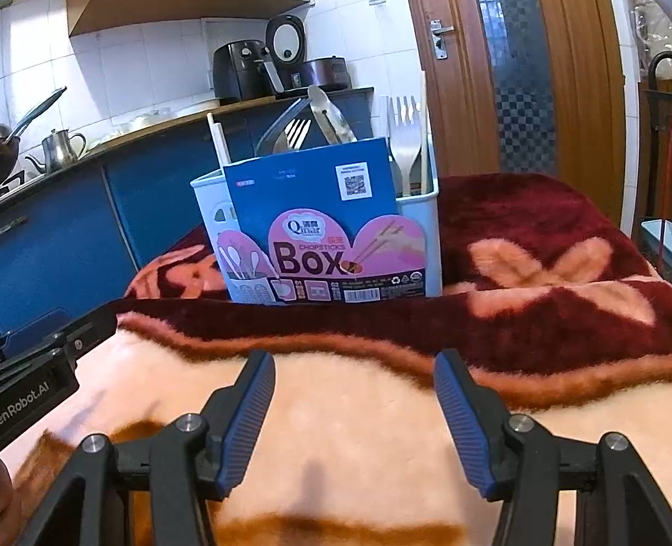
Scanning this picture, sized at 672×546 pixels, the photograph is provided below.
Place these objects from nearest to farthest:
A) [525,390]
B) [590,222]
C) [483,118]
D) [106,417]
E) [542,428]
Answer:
1. [542,428]
2. [525,390]
3. [106,417]
4. [590,222]
5. [483,118]

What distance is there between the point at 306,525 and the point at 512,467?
0.097 metres

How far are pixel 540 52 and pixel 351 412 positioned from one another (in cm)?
146.3

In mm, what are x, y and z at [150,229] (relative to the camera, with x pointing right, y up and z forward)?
(-448, 103, 745)

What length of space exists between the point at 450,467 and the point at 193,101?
61.32 inches

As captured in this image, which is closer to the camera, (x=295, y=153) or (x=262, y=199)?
(x=295, y=153)

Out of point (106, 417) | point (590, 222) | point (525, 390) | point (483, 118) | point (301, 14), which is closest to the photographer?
point (525, 390)

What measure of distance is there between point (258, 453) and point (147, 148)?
0.783 metres

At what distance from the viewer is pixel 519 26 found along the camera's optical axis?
961 mm

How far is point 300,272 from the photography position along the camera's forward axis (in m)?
0.258

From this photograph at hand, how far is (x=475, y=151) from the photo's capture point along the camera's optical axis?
4.396ft

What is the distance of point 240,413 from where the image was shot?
3.34 inches

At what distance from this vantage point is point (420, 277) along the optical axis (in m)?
0.248

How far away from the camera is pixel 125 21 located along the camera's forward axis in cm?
87.2

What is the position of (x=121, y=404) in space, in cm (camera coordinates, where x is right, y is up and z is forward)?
(-15.4, -9.4, 20.0)

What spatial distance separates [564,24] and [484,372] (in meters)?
1.451

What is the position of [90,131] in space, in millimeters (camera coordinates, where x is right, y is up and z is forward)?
(-884, 494, 931)

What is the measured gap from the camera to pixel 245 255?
10.45 inches

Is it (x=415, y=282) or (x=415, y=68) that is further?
(x=415, y=68)

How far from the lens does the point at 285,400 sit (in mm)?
183

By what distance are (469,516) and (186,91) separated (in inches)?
62.23

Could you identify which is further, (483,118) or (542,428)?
(483,118)

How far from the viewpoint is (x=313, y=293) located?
0.872ft
